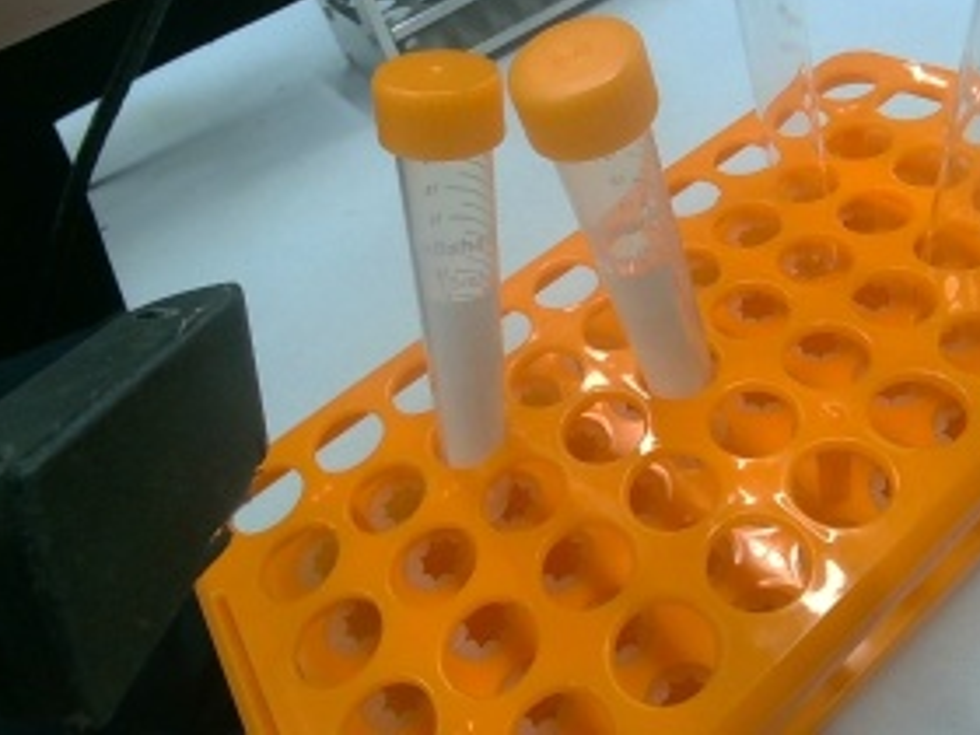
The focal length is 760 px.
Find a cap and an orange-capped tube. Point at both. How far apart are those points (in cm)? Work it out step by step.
Cap: pixel (582, 82), depth: about 10.5 cm
Orange-capped tube: pixel (435, 89), depth: about 11.7 cm
Offset across the image: about 2.3 cm
Depth offset = 11.7 - 10.5 = 1.2 cm
Straight-line distance = sqrt(offset across the image^2 + depth offset^2) = sqrt(2.3^2 + 1.2^2) = 2.6 cm
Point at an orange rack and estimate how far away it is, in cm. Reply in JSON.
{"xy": [684, 561], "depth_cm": 14.0}
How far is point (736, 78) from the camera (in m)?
0.349
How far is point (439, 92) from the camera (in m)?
0.116
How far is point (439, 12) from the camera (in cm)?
39.6
